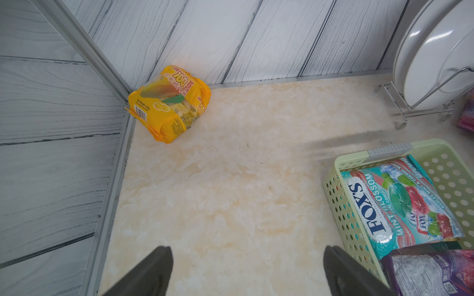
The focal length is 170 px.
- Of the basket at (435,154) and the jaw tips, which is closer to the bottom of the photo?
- The jaw tips.
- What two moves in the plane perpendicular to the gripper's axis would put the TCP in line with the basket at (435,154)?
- 355 millimetres to the right, 45 millimetres down.
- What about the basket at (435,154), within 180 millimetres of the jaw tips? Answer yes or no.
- No.
